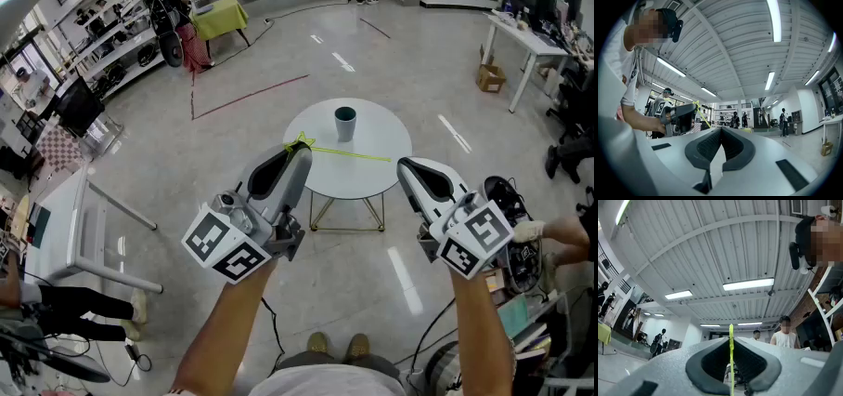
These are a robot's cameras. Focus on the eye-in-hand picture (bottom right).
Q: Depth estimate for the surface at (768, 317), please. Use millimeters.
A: Around 3793 mm.
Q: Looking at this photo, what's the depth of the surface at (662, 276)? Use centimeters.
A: About 242.6 cm.
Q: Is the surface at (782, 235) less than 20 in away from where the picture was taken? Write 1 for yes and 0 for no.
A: 0
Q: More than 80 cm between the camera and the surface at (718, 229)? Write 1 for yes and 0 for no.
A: 1
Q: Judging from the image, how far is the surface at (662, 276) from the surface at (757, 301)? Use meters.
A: I get 3.629 m.
